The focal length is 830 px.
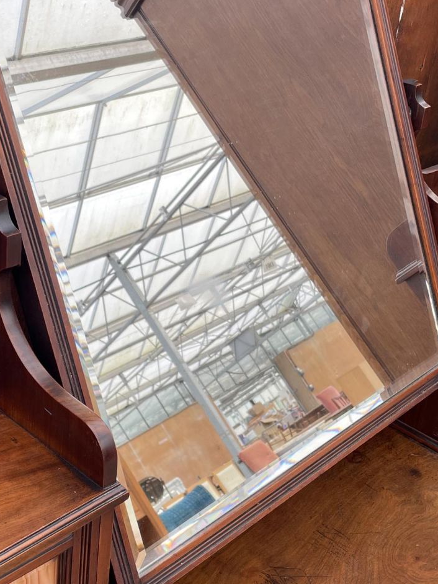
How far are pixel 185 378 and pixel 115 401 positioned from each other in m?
0.14

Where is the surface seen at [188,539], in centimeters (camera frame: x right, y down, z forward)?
(-4, 34, 115)

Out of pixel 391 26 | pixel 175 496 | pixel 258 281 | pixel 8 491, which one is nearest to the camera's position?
pixel 8 491

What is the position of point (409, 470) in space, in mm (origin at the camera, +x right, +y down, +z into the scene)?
(380, 357, 1699)

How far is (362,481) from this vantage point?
1.65 meters

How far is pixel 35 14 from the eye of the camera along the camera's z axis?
1047 mm

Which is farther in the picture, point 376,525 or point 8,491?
point 376,525

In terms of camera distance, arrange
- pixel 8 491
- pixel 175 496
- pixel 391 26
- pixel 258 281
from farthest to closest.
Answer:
pixel 391 26, pixel 258 281, pixel 175 496, pixel 8 491

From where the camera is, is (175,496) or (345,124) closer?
(175,496)

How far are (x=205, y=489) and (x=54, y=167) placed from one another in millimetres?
493

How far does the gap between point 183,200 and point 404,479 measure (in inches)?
30.6

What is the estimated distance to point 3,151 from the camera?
0.98 m

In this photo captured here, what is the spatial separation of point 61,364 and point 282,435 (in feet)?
1.40

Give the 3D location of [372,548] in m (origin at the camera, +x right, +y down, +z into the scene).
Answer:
(0.27, 0.45, 1.49)

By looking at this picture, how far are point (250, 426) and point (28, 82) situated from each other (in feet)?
1.95

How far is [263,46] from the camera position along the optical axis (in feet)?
4.71

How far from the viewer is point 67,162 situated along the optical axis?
1.08 m

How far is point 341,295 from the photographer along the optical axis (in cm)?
150

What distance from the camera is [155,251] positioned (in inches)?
47.5

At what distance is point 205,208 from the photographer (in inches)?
50.9

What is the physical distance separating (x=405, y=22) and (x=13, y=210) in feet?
4.19

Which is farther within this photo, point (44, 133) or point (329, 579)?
point (329, 579)

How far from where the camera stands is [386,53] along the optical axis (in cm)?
159
